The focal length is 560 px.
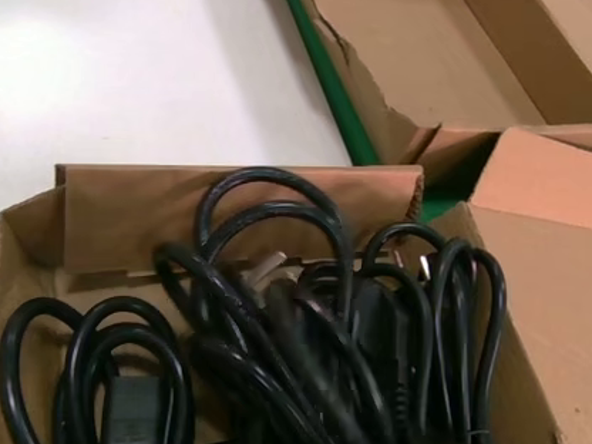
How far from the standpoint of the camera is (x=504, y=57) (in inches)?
18.41

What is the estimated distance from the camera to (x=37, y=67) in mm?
312

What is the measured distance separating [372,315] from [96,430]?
0.378 feet

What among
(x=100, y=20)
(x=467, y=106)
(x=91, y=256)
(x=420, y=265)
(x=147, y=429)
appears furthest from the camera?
(x=467, y=106)

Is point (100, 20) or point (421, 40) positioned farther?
point (421, 40)

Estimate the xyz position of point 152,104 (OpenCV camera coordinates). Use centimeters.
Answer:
(-8.2, -6.8, 32.3)

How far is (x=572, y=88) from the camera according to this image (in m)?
0.419

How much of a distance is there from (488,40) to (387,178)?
27.6 centimetres

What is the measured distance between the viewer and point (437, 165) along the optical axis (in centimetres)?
32.8

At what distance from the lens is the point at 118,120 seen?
0.309 m

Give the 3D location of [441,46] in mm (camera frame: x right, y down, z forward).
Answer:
(116, -140, 446)

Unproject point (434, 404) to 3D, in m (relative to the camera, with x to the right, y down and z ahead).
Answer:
(0.057, 0.075, 0.227)

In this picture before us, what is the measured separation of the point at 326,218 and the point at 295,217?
13 mm

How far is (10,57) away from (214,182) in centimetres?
16.8

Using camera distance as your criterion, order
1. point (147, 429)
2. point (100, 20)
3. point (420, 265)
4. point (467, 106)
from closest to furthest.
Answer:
point (147, 429), point (420, 265), point (100, 20), point (467, 106)

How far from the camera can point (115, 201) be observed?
221mm

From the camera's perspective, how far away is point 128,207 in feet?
0.735

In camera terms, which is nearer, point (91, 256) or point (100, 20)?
point (91, 256)

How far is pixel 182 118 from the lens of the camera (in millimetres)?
324

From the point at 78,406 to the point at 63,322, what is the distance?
0.035m

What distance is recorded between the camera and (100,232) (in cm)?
22.8

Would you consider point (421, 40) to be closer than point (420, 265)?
No

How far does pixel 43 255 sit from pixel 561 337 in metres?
0.252
